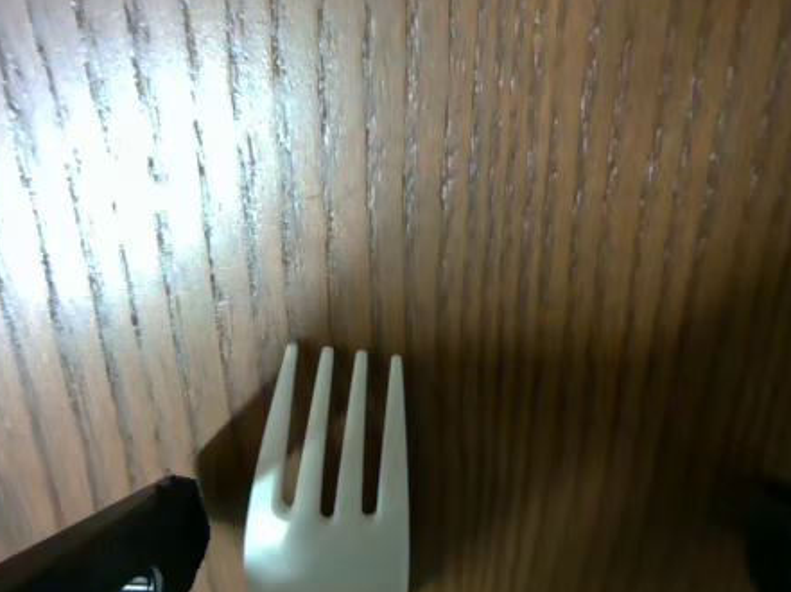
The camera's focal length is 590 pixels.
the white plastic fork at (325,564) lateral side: left
